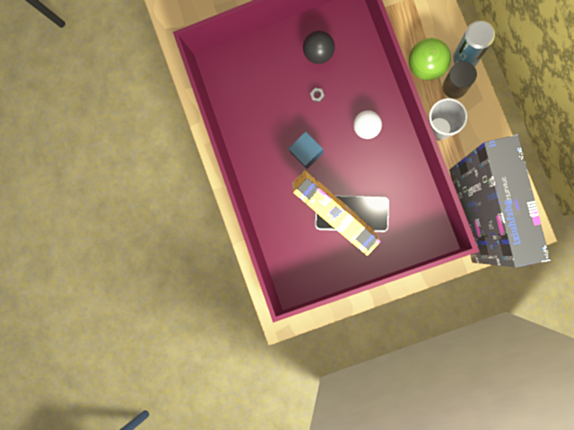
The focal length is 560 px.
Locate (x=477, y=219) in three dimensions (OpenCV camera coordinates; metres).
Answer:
(0.341, 0.007, 1.002)

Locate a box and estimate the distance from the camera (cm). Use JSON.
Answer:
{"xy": [335, 212], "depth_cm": 104.3}

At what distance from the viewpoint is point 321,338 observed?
187.2 centimetres

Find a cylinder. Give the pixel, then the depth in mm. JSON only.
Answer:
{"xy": [459, 80], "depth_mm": 1074}

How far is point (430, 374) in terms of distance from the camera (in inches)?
55.25

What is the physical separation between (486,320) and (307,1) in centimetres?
117.0

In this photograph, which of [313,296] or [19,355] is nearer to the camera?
[313,296]

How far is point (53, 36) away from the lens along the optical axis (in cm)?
204.3

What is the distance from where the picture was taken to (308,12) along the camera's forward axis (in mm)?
1198

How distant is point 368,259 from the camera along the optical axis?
115.2 cm

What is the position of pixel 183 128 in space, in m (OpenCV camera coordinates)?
(-0.364, -0.304, 1.968)

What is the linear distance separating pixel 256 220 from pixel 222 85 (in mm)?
302

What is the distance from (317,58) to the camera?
1.139 meters

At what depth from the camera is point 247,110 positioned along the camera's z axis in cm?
119.8

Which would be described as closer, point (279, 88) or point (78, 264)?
point (279, 88)

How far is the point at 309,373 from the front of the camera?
1.869 meters

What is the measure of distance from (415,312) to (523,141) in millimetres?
662

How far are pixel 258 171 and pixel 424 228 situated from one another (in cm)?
36.4

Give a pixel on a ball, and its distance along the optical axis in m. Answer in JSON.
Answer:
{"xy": [367, 124], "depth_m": 1.113}

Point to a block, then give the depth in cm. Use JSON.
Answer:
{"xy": [306, 150], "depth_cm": 112.9}

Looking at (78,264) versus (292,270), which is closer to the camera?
(292,270)
